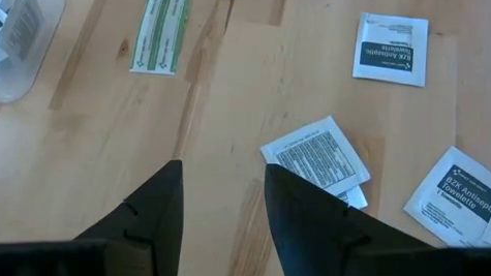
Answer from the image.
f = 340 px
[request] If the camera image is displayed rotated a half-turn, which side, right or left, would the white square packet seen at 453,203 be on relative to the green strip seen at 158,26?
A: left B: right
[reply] A
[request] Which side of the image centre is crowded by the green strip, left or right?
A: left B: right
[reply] A
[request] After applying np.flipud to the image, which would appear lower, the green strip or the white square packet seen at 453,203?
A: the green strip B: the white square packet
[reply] A
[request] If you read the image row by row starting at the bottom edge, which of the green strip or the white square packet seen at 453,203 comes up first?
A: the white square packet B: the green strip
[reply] A
